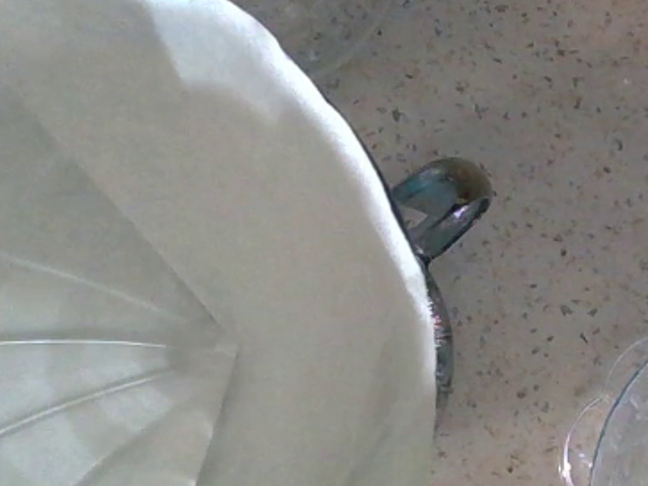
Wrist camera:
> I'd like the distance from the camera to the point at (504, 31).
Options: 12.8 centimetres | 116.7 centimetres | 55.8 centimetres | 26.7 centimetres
26.7 centimetres
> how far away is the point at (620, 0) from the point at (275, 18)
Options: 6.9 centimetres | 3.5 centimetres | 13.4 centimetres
13.4 centimetres
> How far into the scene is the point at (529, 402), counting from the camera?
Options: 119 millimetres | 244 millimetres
244 millimetres
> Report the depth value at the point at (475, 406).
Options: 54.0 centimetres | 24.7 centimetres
24.7 centimetres
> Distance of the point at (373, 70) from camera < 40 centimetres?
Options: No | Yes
Yes
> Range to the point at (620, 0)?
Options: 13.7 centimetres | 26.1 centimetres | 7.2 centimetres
26.1 centimetres
